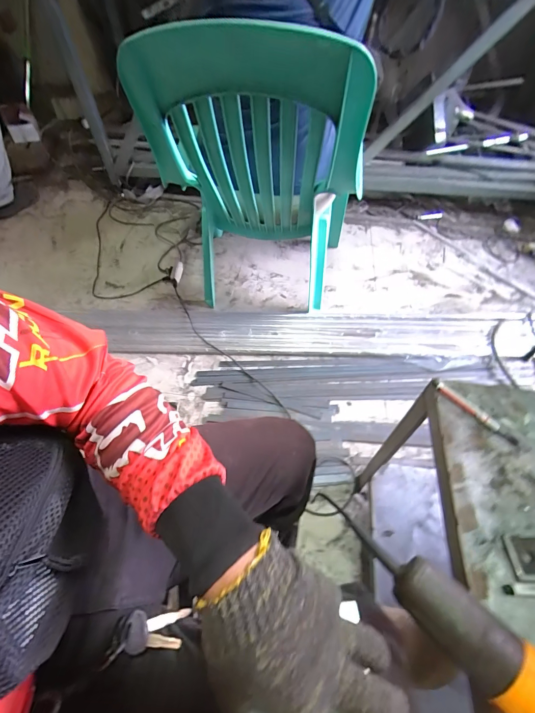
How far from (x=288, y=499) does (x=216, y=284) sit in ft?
3.66

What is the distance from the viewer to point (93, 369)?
29.8cm

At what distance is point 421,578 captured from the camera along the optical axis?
32.8 centimetres

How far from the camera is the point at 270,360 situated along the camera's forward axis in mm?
1201

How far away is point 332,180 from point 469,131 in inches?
61.22

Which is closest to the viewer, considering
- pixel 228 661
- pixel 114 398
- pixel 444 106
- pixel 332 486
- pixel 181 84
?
pixel 228 661

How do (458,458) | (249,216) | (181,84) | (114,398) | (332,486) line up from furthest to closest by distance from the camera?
(249,216), (332,486), (181,84), (458,458), (114,398)

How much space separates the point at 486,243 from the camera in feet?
5.00

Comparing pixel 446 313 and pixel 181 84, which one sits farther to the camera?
pixel 446 313

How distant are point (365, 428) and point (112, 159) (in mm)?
1786

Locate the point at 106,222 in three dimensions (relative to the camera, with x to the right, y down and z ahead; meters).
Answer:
(-0.820, -0.682, 1.689)

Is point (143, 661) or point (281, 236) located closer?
point (143, 661)

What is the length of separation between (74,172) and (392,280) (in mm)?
1797

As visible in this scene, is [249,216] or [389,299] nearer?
[249,216]

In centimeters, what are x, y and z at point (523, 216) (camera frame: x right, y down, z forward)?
(130.8, -71.9, 169.5)

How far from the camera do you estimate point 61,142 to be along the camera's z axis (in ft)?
6.54

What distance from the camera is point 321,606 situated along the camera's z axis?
0.834 feet

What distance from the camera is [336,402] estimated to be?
3.615 feet

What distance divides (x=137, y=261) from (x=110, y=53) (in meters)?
1.28

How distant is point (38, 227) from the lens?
66.20 inches

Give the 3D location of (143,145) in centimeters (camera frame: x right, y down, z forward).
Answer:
(-62.5, -106.4, 166.9)

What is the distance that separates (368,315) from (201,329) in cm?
64.5

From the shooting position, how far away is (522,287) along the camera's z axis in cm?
140.7
